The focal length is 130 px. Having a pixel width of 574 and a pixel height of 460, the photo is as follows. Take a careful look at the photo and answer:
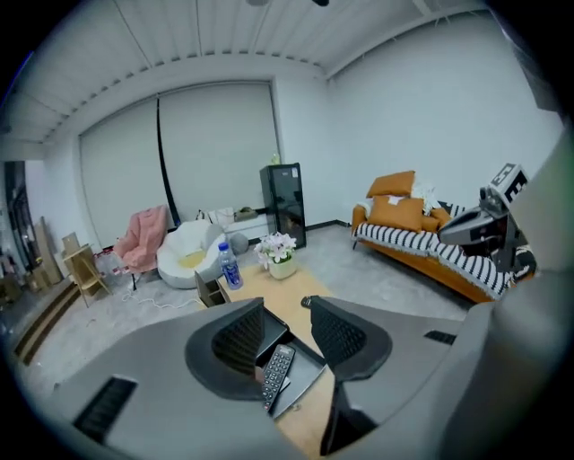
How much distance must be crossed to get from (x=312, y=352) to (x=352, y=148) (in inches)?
97.42

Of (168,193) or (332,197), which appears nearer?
(168,193)

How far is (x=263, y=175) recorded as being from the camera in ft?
5.168

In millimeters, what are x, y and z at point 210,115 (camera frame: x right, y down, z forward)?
(-1075, -1673, 1431)

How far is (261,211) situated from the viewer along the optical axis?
2.136 metres

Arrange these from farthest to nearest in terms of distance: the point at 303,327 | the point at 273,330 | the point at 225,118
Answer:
the point at 225,118 > the point at 303,327 > the point at 273,330

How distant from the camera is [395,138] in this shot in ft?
3.883

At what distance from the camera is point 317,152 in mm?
1972

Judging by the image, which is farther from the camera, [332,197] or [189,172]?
[332,197]

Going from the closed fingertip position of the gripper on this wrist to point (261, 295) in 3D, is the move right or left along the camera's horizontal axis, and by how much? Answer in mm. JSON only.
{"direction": "left", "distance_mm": 106}

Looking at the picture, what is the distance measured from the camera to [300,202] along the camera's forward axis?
1600mm

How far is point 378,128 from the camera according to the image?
1330mm

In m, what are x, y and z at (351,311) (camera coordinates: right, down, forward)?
(0.039, 0.047, 0.070)

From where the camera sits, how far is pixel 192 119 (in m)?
1.362

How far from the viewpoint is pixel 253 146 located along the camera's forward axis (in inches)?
70.59

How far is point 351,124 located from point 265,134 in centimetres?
136.0

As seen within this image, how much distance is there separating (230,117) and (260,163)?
0.851 metres

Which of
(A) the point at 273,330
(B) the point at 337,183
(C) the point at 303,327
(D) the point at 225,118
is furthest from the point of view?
(B) the point at 337,183

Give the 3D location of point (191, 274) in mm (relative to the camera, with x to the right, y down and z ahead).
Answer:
(-930, 418, 1155)

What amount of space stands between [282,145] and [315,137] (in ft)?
1.910

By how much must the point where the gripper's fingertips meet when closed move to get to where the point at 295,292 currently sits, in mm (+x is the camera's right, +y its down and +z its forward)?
(32, 189, 408)

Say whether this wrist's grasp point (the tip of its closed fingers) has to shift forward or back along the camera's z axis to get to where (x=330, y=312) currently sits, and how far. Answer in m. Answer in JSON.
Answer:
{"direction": "back", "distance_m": 0.034}

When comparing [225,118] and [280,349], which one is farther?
[225,118]

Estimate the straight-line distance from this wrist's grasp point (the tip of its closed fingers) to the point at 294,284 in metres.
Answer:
0.486

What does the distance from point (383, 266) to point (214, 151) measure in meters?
2.561

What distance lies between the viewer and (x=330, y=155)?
2059 mm

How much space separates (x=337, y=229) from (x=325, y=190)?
27.53 inches
